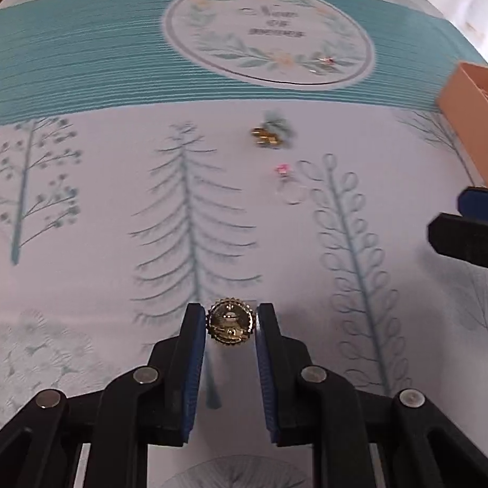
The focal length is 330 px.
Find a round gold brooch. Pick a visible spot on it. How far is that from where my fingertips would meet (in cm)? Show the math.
Where the fingertips would meet: pixel (230, 307), depth ~ 13.1 cm
Round gold brooch: pixel (229, 329), depth ~ 12.4 cm
Forward = object depth - fingertip depth = 12.4 - 13.1 = -0.7 cm
Right of the fingertips ~ 0.0 cm
Down from the fingertips ~ 0.7 cm
Distance = sqrt(forward**2 + right**2 + down**2) = sqrt((-0.7)**2 + 0.0**2 + 0.7**2) = 1.0 cm
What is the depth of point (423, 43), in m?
0.297
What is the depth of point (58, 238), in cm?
15.9
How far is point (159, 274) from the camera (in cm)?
15.7
